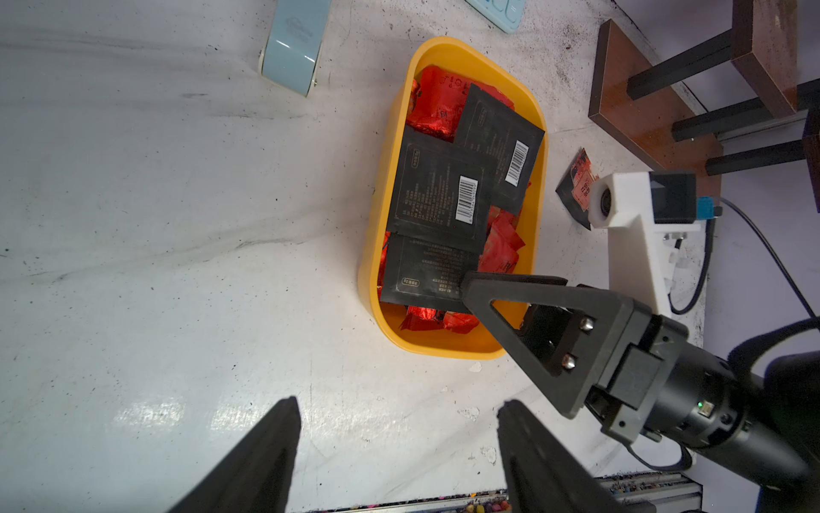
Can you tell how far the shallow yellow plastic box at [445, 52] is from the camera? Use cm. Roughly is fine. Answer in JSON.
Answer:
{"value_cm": 24}
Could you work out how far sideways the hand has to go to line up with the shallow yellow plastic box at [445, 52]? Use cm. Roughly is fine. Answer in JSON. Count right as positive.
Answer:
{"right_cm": 4}
